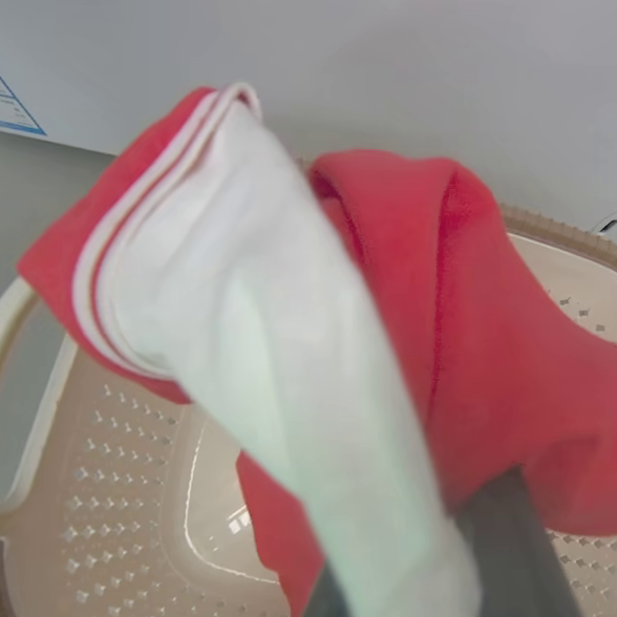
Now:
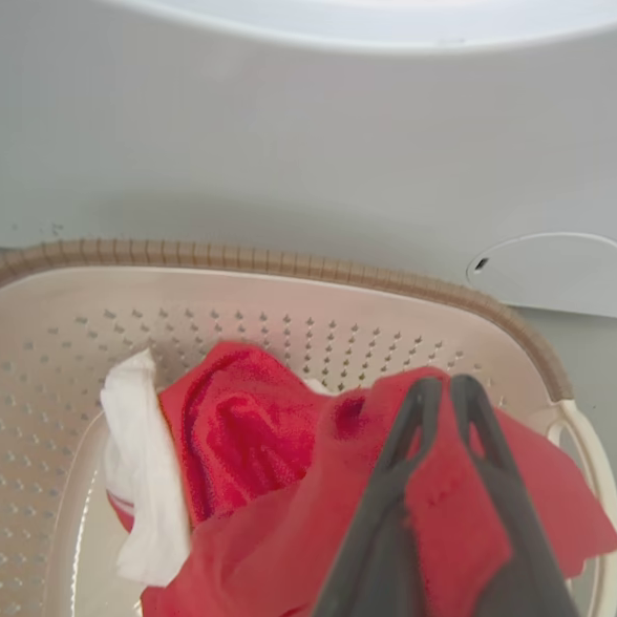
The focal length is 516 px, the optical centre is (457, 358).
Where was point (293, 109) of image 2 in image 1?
[476, 40]
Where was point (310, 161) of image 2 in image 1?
[474, 97]
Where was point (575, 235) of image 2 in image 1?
out of view
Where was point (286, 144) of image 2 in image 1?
[457, 77]
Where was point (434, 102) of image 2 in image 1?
out of view
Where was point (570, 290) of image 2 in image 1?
out of view
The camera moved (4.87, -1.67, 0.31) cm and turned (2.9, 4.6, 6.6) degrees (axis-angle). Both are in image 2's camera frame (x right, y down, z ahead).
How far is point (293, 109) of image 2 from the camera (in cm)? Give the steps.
Match in image 1: (476, 40)
Lens distortion: small
With the camera's turn undone = (476, 40) rotated by (-2.9, -4.6, -6.6) degrees = (400, 76)
Disparity in x = 400 - 293 = 107 px
Pixels from centre = 400 - 457 = -57 px
Depth = (focal length × move right - pixels from centre × move ahead) / disparity = (516 × 4.87 - (-57) × 0.31) / 107 = (2512.92 - (-17.67)) / 107 = 2530.59 / 107 = 23.7 cm
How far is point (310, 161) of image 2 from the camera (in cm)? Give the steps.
Match in image 1: (474, 97)
Lens distortion: small
With the camera's turn undone = (474, 97) rotated by (-2.9, -4.6, -6.6) degrees = (405, 130)
Disparity in x = 405 - 310 = 95 px
Pixels from centre = 405 - 457 = -52 px
Depth = (focal length × move right - pixels from centre × move ahead) / disparity = (516 × 4.87 - (-52) × 0.31) / 95 = (2512.92 - (-16.12)) / 95 = 2529.04 / 95 = 26.6 cm
